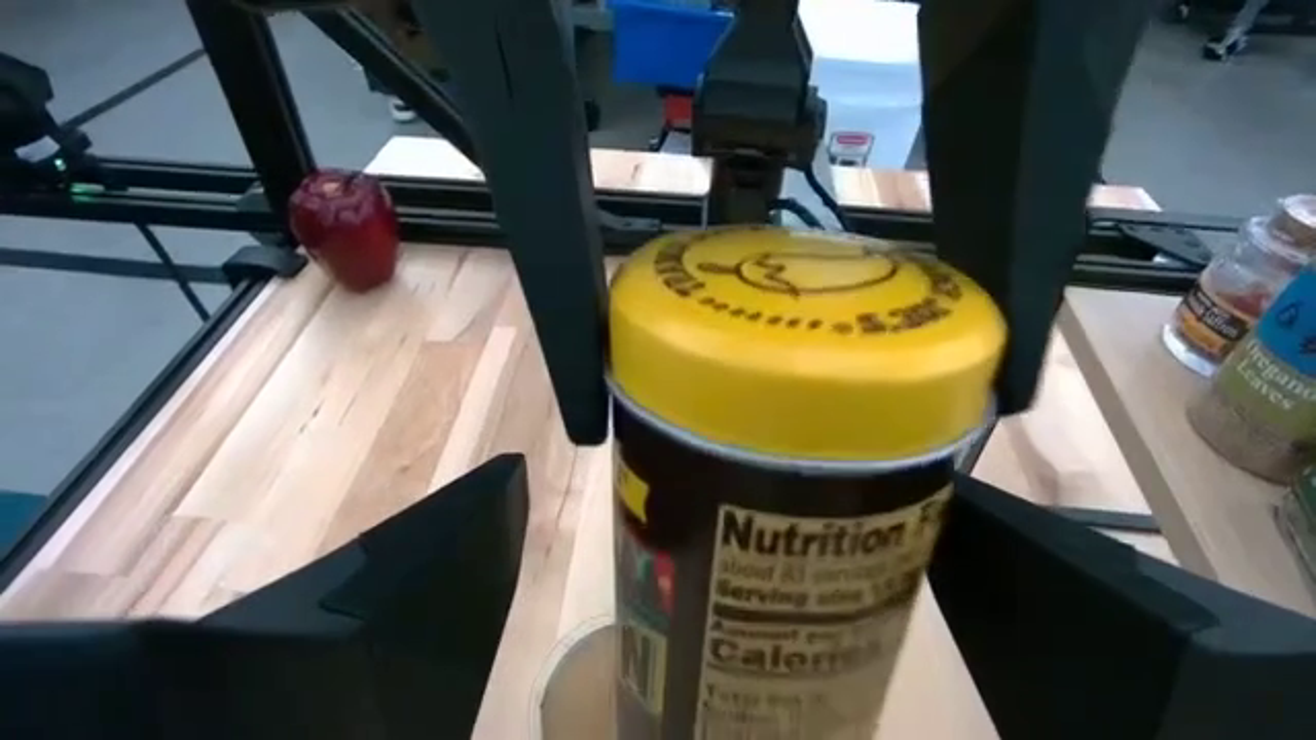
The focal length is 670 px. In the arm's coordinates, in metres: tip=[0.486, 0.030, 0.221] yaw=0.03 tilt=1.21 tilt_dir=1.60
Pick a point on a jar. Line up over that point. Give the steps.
Jar: at (1255, 268)
Going straight down, the gripper lands at: (726, 488)
Error right in the picture: about 0.192 m
Error up in the picture: about 0.126 m
Picture right, in the arm's axes = (cos(yaw), sin(yaw)) = (cos(0.03), sin(0.03)) = (1.000, 0.030)
Picture up, in the arm's axes = (-sin(yaw), cos(yaw)) = (-0.030, 1.000)
Move = error right * picture right + error up * picture up = 0.192 * (1.000, 0.030) + 0.126 * (-0.030, 1.000) = (0.188, 0.132) m
Target = tip + move = (0.486, 0.030) + (0.188, 0.132) = (0.674, 0.162) m
Distance to move = sqrt(0.188^2 + 0.132^2) = 0.230 m
Lined up before moving (within 0.02 m)? 0.230 >= 0.02, so no
